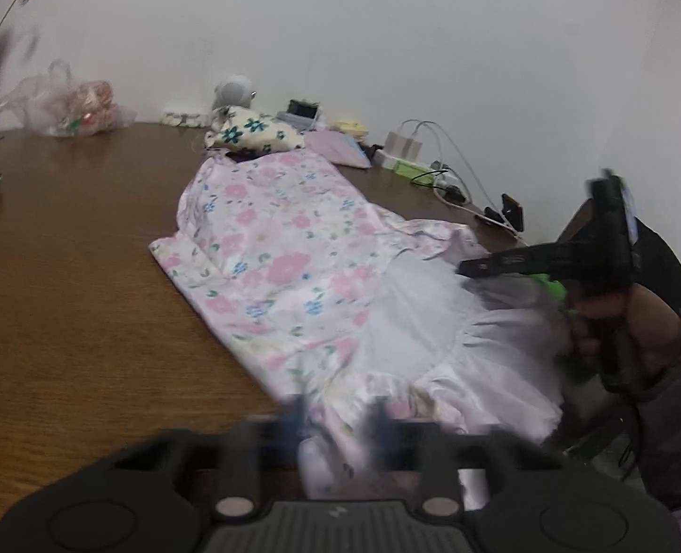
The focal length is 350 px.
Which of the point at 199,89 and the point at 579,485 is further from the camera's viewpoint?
the point at 199,89

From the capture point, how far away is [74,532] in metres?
0.035

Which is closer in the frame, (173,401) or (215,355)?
(173,401)

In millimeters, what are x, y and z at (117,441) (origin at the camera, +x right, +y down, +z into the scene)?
(-99, 69, 118)

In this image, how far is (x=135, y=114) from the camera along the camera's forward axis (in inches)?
23.03

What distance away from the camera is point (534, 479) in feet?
0.191

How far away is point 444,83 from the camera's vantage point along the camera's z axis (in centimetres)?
79.7

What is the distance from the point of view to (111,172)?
0.358 m

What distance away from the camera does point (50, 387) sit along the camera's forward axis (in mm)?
122

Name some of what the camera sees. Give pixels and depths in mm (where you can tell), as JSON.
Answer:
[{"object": "pink floral dress", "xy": [269, 245]}, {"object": "brown wooden table", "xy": [80, 264], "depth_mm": 204}]

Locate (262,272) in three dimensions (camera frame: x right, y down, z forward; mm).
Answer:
(-50, -3, 222)

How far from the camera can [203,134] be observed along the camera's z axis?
63.2cm

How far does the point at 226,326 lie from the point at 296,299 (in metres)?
0.045

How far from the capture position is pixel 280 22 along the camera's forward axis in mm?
623

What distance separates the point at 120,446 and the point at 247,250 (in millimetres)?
150

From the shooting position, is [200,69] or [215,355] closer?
[215,355]

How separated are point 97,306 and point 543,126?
1.218m

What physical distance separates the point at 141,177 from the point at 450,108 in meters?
0.792
